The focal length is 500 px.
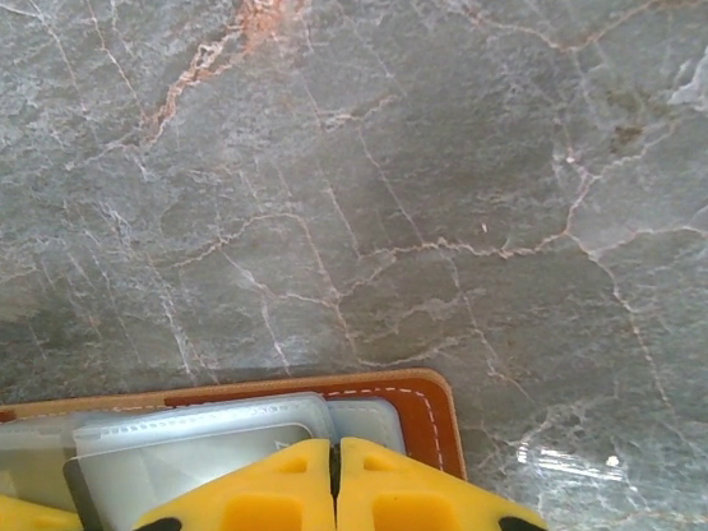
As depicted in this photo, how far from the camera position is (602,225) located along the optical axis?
7.8cm

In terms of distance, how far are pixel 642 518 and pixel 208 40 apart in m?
0.112

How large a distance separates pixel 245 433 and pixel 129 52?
0.073 meters

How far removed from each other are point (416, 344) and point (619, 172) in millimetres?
42

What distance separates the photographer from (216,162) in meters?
0.090

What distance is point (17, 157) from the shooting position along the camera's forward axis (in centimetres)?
9.9

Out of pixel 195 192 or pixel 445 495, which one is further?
pixel 195 192

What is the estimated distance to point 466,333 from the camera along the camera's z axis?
87 millimetres

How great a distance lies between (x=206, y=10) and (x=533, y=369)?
3.24 inches

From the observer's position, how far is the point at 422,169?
8.2 centimetres

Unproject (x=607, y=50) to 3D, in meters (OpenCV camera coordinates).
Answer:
(0.036, -0.030, 0.072)

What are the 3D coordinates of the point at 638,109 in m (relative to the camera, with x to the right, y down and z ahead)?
(0.041, -0.022, 0.073)

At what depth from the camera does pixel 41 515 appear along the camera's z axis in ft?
0.342

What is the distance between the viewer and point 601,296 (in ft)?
0.263

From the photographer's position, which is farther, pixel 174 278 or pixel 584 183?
pixel 174 278

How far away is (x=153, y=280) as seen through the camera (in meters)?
0.099

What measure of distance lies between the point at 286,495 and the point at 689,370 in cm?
6.6

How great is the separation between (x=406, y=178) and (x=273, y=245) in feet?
0.089

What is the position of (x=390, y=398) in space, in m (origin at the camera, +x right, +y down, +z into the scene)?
(0.007, 0.024, 0.091)

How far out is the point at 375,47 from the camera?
0.258 ft
